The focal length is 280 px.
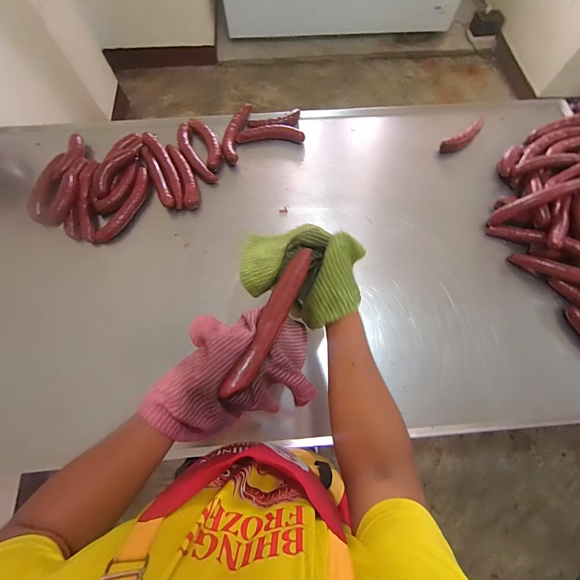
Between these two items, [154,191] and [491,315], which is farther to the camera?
[154,191]

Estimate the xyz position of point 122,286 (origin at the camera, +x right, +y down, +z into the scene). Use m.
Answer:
(-0.636, -0.011, 1.046)

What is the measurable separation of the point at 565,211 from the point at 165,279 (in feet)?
4.54

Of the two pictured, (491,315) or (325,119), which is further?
(325,119)

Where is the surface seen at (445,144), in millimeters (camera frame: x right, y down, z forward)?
(547, -511, 969)

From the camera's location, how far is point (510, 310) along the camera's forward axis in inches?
30.49

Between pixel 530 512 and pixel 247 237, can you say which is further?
pixel 530 512

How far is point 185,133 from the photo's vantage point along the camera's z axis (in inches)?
37.89

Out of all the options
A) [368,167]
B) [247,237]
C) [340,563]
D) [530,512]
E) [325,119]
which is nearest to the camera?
[340,563]

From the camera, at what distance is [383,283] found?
84.5 centimetres

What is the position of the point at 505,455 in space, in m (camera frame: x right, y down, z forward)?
(1.124, 0.861, 1.439)

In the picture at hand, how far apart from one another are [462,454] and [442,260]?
3.797 feet

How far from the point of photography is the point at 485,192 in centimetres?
93.5

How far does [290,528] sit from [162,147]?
1.07 metres

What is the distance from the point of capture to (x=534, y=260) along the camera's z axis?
799 mm

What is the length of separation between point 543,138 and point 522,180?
196mm

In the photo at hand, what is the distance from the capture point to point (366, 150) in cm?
99.2

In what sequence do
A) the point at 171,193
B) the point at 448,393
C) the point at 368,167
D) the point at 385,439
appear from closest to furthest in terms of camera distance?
the point at 385,439 < the point at 448,393 < the point at 171,193 < the point at 368,167

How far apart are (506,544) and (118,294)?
213.5cm

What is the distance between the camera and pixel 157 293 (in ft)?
3.77

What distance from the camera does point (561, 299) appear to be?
786mm

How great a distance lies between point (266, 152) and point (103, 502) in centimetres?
99.0

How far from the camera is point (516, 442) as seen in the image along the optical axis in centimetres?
146.2
